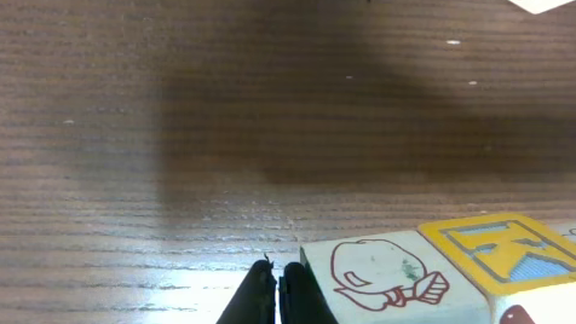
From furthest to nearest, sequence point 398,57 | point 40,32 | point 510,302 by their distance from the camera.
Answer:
point 398,57 → point 40,32 → point 510,302

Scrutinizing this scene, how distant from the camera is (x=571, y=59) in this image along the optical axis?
0.528 ft

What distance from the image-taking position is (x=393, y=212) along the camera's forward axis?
0.15 metres

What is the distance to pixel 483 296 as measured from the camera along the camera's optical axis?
0.09 metres

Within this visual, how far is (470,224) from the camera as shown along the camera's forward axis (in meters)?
0.11

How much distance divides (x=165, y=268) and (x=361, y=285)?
0.270 feet

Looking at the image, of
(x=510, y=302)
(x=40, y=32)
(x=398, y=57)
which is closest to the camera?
(x=510, y=302)

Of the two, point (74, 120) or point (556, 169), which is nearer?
point (74, 120)

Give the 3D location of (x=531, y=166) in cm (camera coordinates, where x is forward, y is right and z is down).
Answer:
(16.3, 10.0, 0.2)

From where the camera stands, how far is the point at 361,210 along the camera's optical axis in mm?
153

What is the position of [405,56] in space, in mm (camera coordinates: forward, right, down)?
(150, 45, -41)

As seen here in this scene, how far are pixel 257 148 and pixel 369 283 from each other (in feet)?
0.23

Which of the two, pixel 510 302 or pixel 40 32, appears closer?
pixel 510 302

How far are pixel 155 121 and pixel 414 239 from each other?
0.306 ft

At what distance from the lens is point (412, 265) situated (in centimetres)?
9.6

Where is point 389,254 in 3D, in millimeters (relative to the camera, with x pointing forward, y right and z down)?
(99, 25, 23)

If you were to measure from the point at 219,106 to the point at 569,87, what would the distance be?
143 millimetres

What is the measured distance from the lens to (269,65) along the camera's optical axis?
0.14m

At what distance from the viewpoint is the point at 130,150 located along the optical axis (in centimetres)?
13.7

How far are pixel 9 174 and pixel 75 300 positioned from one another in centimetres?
5.0

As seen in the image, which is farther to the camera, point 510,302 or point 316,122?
point 316,122

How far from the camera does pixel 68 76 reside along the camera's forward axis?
5.18 inches

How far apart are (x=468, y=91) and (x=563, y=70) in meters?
0.04
